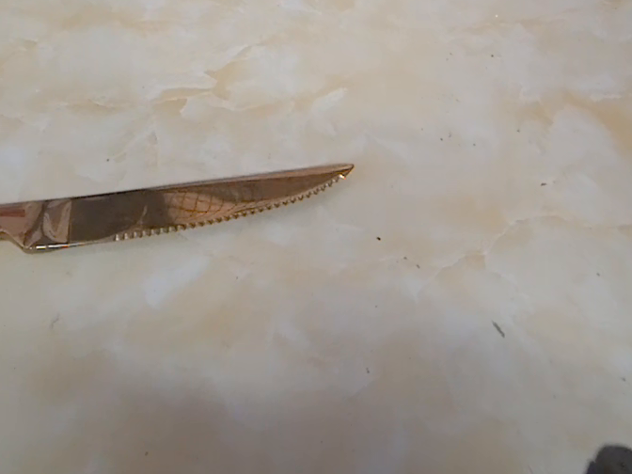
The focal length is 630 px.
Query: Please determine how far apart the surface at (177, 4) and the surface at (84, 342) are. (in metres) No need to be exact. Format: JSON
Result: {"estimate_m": 0.17}
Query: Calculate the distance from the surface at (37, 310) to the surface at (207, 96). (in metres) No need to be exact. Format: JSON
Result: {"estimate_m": 0.10}
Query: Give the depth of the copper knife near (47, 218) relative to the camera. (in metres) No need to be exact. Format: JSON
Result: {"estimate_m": 0.22}
